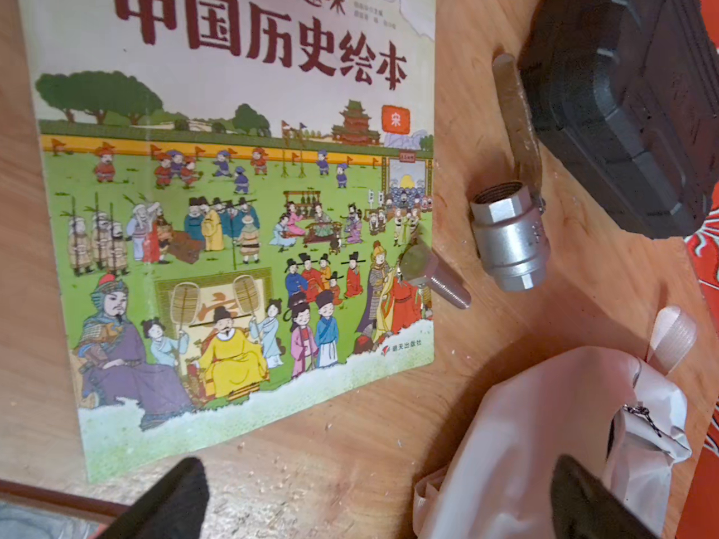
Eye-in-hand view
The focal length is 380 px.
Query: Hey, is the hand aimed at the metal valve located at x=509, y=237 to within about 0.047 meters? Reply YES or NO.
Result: NO
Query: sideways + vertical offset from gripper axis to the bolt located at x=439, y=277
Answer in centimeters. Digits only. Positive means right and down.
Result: (+4.4, +2.9)
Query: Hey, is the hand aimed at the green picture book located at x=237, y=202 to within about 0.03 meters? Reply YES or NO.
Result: NO
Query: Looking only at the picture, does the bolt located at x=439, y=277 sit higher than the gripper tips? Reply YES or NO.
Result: YES
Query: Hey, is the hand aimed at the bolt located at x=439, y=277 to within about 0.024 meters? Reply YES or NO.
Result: NO
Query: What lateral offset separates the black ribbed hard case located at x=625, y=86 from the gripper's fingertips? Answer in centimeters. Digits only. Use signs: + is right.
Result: +16.2
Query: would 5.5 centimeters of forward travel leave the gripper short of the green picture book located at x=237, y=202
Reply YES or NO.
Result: YES
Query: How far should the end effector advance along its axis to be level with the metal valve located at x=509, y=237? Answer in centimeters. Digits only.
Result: 16.0
